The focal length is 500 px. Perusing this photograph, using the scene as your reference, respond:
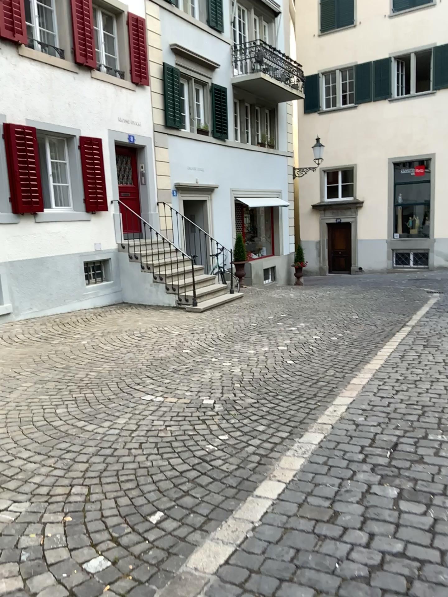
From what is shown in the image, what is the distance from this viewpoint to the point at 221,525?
237 centimetres

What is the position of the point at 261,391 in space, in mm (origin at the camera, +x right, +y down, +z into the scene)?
(323, 843, 4395)

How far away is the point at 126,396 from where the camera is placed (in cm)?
429

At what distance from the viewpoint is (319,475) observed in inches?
111

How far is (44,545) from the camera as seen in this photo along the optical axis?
2.20 meters

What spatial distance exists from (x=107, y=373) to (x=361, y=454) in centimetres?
278

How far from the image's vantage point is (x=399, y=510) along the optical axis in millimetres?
2422

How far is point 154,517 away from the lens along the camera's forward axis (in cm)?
243

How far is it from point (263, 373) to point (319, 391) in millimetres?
757

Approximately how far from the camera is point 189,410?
3.97 m

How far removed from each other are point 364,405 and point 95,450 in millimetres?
2085

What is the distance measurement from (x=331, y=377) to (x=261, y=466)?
6.35ft

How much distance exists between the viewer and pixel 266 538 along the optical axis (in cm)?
224

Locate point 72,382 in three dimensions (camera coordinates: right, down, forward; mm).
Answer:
(-1428, 803, 4641)

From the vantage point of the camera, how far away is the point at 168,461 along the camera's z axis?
306 cm

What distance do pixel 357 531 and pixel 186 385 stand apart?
2.57 m

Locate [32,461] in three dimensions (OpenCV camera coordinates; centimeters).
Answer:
(-117, 101, 303)
